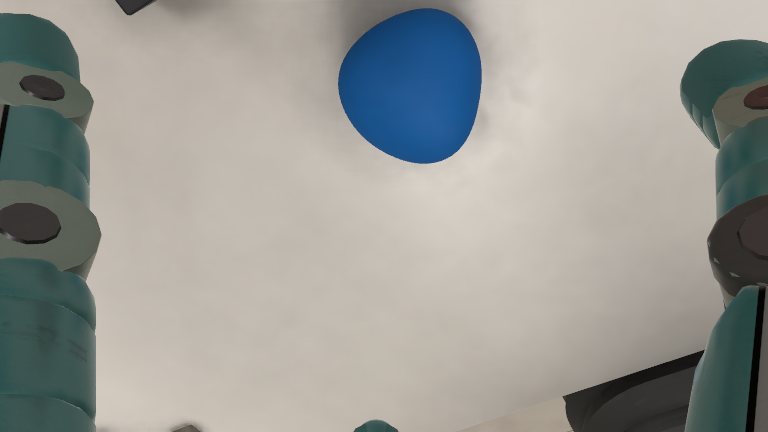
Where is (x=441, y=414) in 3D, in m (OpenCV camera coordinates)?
(0.048, 0.167, 0.454)

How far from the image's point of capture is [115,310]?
39.1 centimetres

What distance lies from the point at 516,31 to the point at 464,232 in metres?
0.129

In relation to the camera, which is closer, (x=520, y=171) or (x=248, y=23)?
(x=248, y=23)

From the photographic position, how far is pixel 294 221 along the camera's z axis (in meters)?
0.349

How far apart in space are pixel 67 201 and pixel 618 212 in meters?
0.331

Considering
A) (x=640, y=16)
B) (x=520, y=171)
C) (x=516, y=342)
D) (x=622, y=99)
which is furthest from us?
(x=516, y=342)

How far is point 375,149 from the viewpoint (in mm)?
321

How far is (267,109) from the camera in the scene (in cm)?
30.8

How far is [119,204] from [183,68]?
105mm

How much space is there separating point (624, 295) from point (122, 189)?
34.4cm

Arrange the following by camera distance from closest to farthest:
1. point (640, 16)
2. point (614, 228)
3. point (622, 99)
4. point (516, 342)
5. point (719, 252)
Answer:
point (719, 252)
point (640, 16)
point (622, 99)
point (614, 228)
point (516, 342)

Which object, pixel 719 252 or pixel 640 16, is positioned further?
pixel 640 16

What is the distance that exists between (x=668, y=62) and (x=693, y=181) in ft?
0.269

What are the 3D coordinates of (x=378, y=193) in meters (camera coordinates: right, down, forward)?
(-0.003, -0.014, 0.337)

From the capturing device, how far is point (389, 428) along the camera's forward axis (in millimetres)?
175

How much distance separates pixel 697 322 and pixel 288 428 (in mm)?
336

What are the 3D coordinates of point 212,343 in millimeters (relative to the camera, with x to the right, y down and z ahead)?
(-130, 96, 409)

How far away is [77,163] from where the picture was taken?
0.087 meters

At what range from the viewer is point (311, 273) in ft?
1.221

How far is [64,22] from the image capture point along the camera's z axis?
282mm

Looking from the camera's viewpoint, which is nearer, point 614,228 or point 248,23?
point 248,23

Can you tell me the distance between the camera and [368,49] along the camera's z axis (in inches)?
9.49
